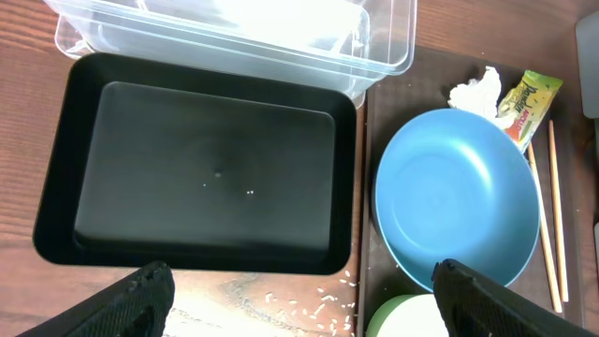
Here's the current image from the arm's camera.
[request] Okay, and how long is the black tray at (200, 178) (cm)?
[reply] ~27.2 cm
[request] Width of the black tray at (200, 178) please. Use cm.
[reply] ~19.4 cm
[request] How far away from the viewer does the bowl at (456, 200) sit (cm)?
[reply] ~36.8 cm
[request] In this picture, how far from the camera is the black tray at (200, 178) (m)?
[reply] ~0.310 m
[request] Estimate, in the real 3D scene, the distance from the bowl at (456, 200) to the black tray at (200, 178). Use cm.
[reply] ~29.8 cm
